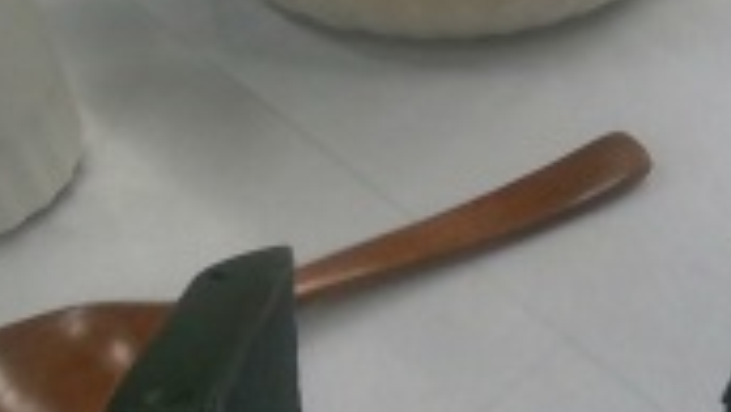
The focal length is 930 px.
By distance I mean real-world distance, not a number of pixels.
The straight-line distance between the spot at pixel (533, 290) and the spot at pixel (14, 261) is five inches.
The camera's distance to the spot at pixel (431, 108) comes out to ten inches.
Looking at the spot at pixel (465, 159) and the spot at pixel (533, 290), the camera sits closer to the spot at pixel (533, 290).
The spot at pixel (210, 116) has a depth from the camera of ten inches.
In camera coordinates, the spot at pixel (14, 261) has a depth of nine inches.
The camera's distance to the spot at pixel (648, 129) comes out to nine inches.
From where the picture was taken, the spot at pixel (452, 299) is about eight inches away.
